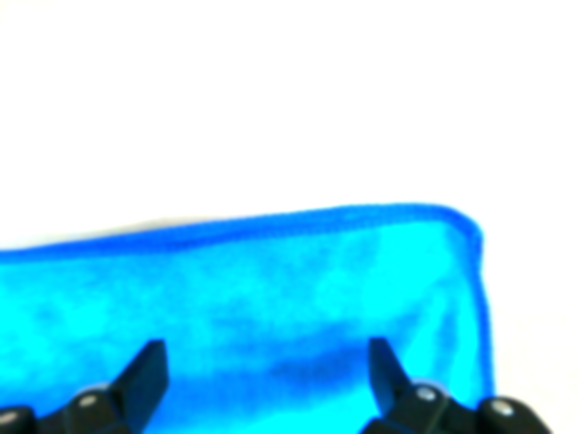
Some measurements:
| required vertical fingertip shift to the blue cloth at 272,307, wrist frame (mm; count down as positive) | -18 |
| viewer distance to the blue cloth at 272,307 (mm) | 163 |
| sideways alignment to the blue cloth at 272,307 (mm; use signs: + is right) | +2 |
